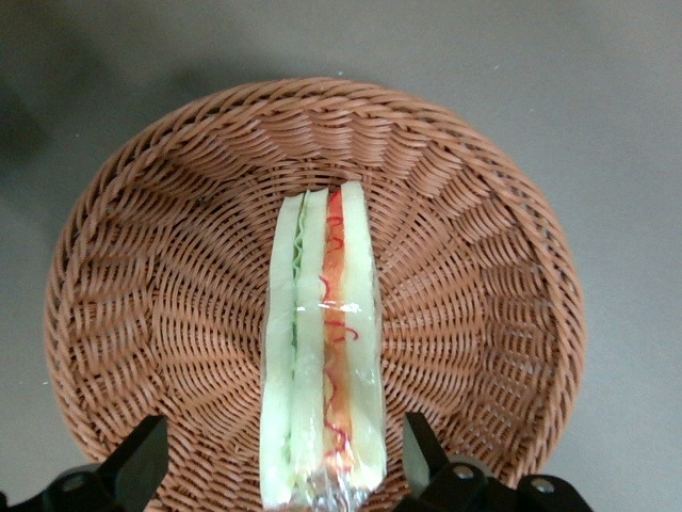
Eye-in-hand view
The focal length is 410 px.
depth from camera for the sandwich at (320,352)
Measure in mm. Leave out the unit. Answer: 173
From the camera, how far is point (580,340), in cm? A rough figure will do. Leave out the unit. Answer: 22
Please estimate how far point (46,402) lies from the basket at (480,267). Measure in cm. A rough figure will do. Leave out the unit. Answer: 32
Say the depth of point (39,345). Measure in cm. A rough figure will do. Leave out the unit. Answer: 29
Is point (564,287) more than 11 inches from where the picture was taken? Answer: No.
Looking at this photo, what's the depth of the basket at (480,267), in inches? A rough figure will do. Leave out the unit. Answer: 10
